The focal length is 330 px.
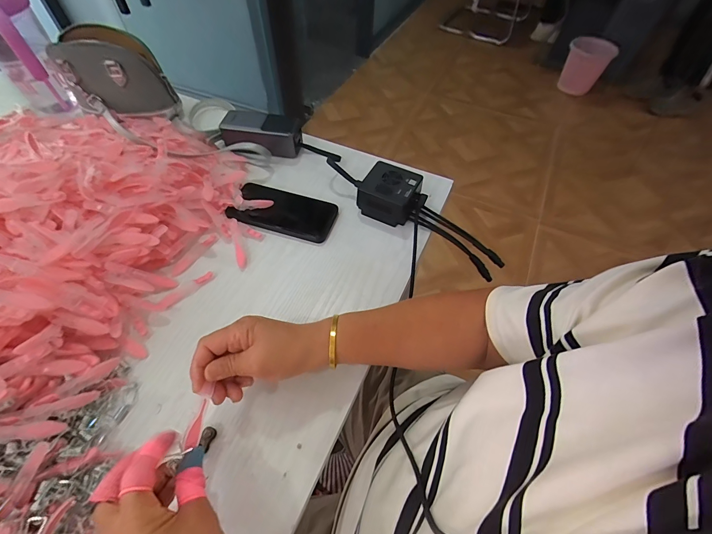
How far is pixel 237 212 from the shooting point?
0.50 metres

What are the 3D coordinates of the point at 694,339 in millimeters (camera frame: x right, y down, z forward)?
(188, 40, 186)

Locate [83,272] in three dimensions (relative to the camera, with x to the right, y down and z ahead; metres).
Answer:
(-0.306, 0.006, 0.375)

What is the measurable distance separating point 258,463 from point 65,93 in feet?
2.53

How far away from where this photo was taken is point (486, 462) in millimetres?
250

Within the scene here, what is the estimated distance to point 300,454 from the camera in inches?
13.00

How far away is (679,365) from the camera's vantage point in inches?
7.35

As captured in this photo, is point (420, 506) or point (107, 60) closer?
point (420, 506)

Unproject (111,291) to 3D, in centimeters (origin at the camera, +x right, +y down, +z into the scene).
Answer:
(-29.0, 2.9, 39.8)

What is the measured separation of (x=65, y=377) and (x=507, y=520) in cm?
40.7

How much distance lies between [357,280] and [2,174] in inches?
17.39

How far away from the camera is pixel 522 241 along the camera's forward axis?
5.309 ft

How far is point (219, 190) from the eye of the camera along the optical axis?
0.52 metres

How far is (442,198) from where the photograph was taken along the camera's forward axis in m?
0.58

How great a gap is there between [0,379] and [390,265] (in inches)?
16.32

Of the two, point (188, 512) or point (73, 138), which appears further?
point (73, 138)

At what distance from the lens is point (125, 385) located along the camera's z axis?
1.183 ft

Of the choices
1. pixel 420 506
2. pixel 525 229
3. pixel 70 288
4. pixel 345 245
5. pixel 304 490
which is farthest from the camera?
pixel 525 229

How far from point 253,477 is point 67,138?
582 mm

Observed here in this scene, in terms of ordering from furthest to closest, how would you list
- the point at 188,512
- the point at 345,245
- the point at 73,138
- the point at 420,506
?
the point at 73,138, the point at 345,245, the point at 420,506, the point at 188,512

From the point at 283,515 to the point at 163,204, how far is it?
0.40 m

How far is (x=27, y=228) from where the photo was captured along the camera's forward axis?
374 millimetres

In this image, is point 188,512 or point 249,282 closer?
point 188,512
